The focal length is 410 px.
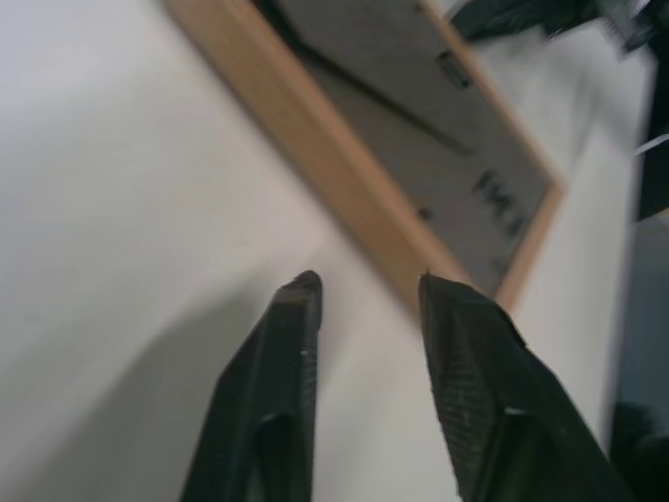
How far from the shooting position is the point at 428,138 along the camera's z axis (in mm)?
159

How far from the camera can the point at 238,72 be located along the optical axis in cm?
13.0

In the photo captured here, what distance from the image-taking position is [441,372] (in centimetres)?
8.2

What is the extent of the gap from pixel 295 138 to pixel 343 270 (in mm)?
46

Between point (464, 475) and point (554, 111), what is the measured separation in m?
0.306

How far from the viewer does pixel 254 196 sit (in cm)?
13.1

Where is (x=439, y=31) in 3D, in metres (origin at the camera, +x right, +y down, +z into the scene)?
(0.052, -0.109, 0.202)

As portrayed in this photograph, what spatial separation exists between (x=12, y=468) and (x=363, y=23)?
0.167 meters

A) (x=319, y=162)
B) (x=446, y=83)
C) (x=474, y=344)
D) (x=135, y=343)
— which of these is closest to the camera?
(x=474, y=344)

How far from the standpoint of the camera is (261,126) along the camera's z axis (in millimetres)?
141

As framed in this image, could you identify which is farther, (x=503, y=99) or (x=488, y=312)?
(x=503, y=99)

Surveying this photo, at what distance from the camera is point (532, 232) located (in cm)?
19.0

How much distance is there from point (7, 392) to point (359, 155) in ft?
0.345

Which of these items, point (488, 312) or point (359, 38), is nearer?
point (488, 312)

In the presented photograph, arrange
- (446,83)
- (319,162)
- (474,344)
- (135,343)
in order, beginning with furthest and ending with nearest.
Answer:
(446,83), (319,162), (135,343), (474,344)

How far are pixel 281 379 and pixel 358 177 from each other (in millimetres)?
79

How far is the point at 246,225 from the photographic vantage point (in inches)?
4.93

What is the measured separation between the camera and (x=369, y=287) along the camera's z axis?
143mm

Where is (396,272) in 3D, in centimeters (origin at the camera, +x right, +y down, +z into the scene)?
(2.1, 0.7, 14.0)

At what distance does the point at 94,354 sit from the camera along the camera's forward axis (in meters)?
0.091

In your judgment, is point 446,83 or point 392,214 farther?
point 446,83

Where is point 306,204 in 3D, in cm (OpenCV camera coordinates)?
(-1.0, -1.6, 14.1)
